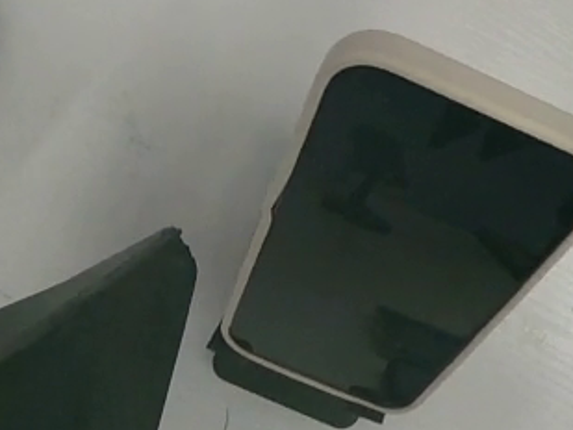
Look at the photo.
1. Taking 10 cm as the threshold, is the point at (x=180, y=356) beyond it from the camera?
Yes.
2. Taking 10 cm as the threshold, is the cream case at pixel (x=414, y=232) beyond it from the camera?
Yes.
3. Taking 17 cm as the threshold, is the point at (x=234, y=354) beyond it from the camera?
Yes.
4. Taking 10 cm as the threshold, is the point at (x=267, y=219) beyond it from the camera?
Yes.
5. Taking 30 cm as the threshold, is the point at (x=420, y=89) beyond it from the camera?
No.
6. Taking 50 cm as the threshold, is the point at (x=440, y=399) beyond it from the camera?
No.
